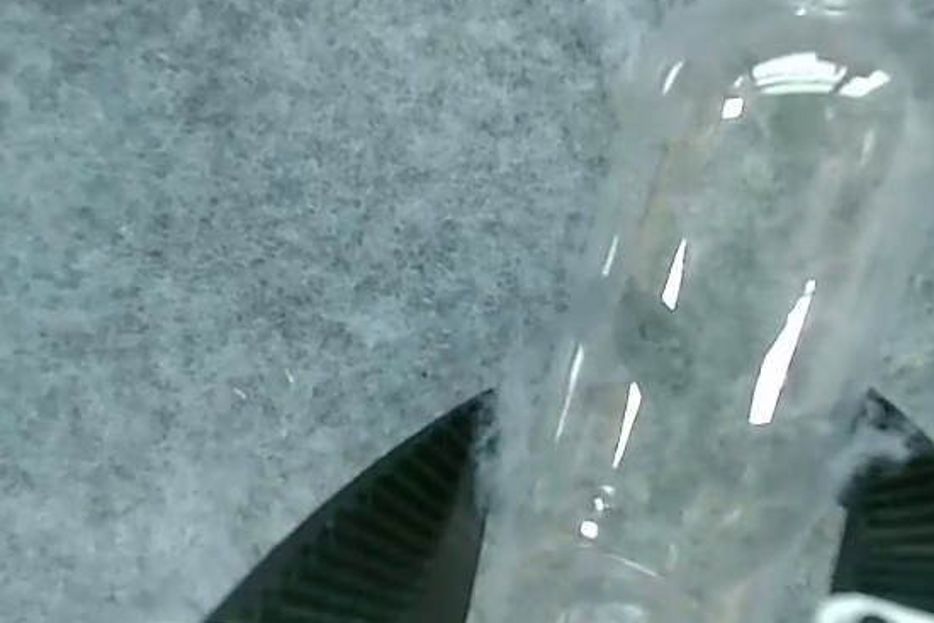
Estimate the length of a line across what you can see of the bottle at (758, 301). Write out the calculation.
Physical span ≈ 4.8 cm
Edges: (588, 255), (879, 334)
Apparent span = √((879 - 588)² + (334 - 255)²) = 302 px
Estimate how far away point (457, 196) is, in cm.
12.5
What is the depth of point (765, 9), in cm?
11.6
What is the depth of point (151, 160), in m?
0.13
